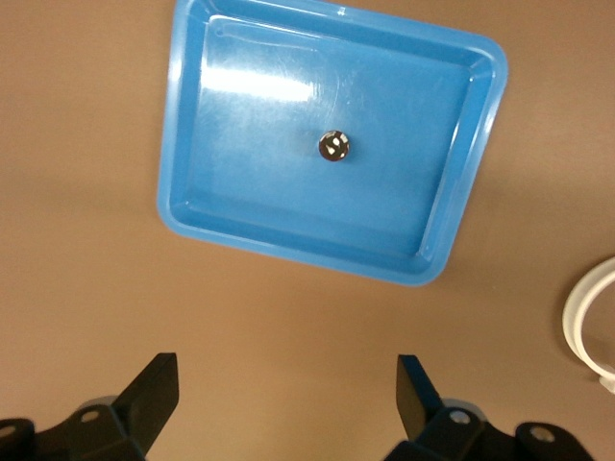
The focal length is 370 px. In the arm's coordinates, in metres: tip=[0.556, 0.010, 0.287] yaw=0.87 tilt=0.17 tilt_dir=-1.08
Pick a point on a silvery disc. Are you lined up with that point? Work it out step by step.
Silvery disc: pixel (333, 145)
Where the gripper would land: (316, 227)
Error right in the image ≈ 0.021 m
Error up in the image ≈ 0.095 m
Image right, in the arm's axes = (cos(yaw), sin(yaw)) = (cos(0.87), sin(0.87)) = (0.645, 0.764)
Image up, in the arm's axes = (-sin(yaw), cos(yaw)) = (-0.764, 0.645)
Move = error right × image right + error up × image up = 0.021 × (0.645, 0.764) + 0.095 × (-0.764, 0.645) = (-0.059, 0.077) m
Goal = tip + move = (0.556, 0.010) + (-0.059, 0.077) = (0.497, 0.087) m
Distance to move = √((-0.059)² + 0.077²) = 0.097 m
Lined up (within 0.02 m)? 0.097 ≥ 0.02, so no
